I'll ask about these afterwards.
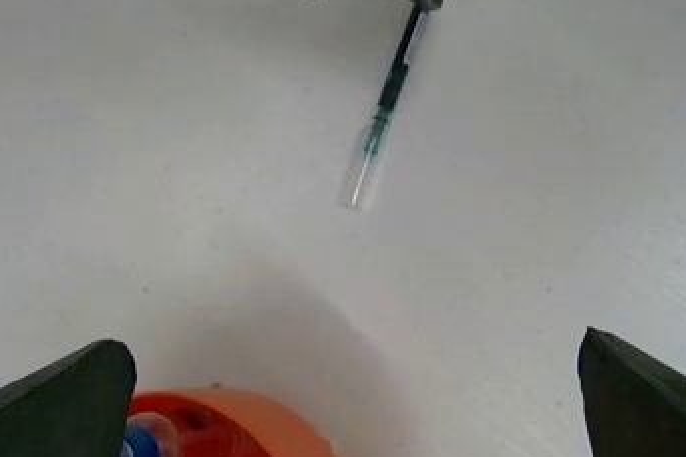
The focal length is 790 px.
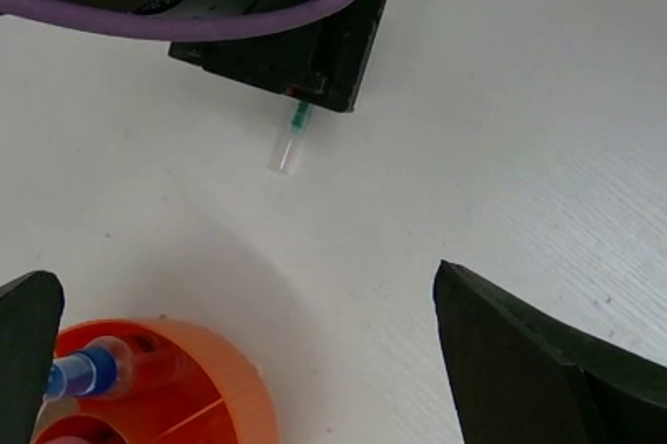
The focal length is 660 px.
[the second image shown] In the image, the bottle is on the left.
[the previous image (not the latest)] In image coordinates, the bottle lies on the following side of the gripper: left.
